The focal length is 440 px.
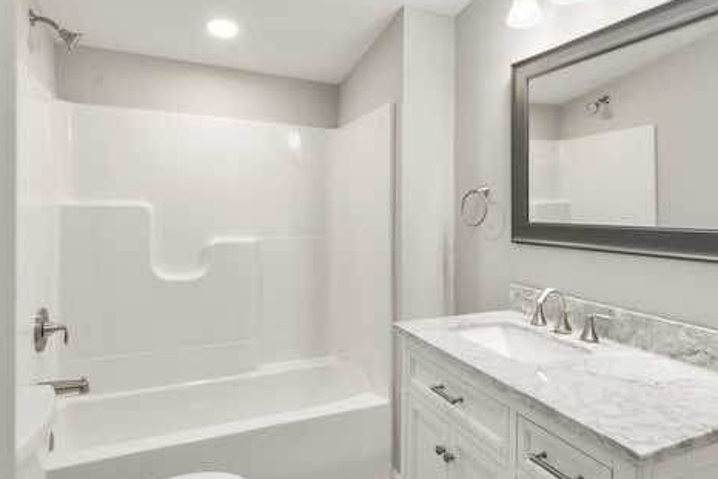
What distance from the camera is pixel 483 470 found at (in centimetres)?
121

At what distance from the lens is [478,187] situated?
6.77 feet

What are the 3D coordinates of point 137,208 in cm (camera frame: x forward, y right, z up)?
(252, -125, 18)

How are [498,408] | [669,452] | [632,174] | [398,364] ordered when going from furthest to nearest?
[398,364], [632,174], [498,408], [669,452]

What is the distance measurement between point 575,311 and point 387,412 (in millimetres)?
1062

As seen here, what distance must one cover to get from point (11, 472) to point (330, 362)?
249 centimetres

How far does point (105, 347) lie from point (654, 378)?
8.37ft

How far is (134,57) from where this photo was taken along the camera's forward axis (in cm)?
254

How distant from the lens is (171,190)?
2.60 m

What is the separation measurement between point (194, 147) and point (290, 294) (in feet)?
3.63

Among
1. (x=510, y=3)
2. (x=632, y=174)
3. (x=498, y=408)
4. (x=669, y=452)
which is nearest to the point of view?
(x=669, y=452)

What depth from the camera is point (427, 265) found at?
2180mm

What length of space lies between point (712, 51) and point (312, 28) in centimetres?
181

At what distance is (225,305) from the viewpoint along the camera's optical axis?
273cm

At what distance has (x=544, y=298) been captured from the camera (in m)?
1.57

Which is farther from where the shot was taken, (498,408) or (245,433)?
(245,433)

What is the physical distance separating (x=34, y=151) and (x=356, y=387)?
1973 millimetres

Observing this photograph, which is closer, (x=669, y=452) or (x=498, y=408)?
(x=669, y=452)

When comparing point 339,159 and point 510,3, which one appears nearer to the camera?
point 510,3

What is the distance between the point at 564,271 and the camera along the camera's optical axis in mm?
1651

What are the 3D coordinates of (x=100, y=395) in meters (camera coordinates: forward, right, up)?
(2.44, -1.37, -0.82)

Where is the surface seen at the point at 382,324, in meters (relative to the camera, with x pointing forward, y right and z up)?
(2.27, 0.13, -0.43)

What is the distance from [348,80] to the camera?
2.85 meters
